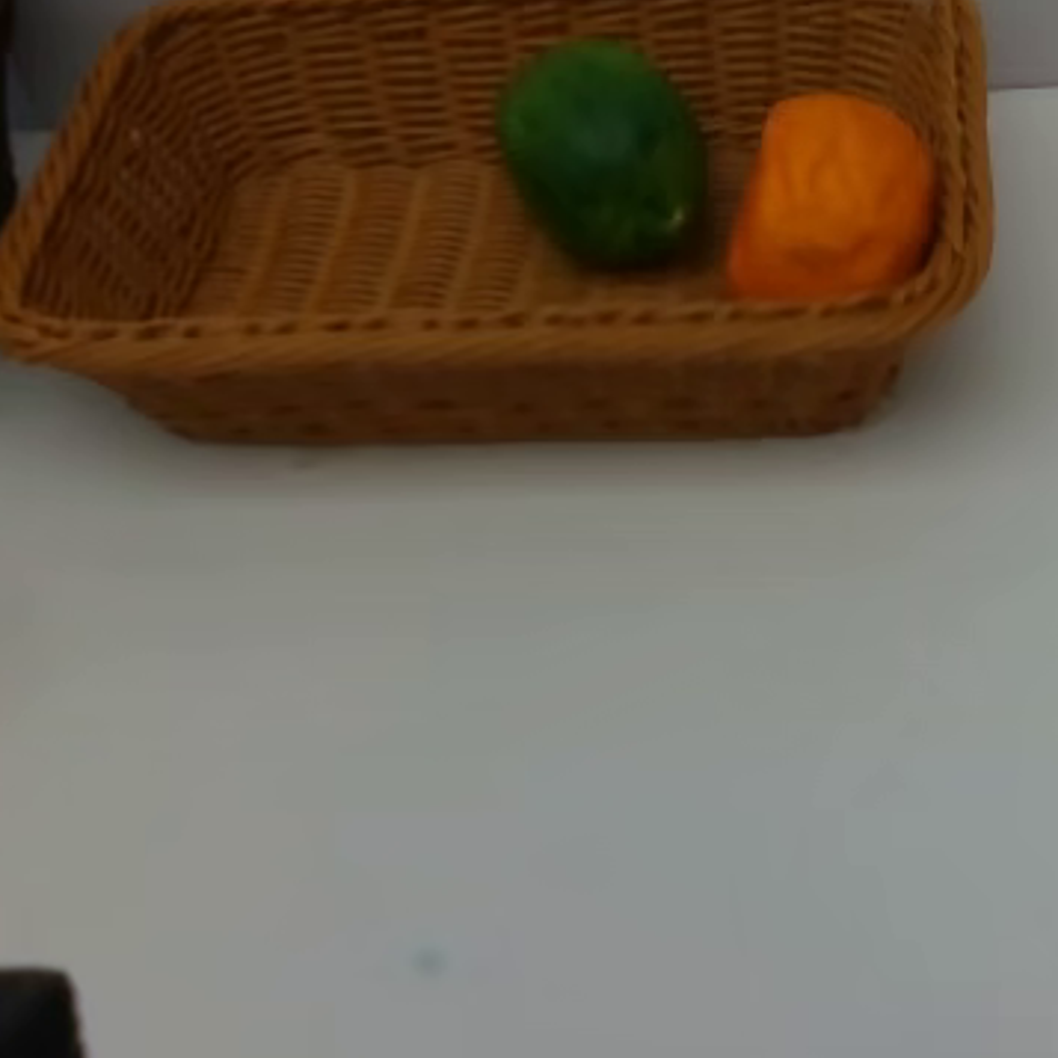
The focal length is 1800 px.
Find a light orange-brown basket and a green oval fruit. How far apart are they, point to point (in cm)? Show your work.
Light orange-brown basket: at (214, 220), depth ≈ 66.5 cm
Green oval fruit: at (603, 152), depth ≈ 59.9 cm
Offset across the image ≈ 14.7 cm
Depth offset = 66.5 − 59.9 = 6.6 cm
Straight-line distance = √(offset across the image² + depth offset²) = √(14.7² + 6.6²) = 16.1 cm
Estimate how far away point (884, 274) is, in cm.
56.1
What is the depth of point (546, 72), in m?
0.611
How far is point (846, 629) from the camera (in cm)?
52.0
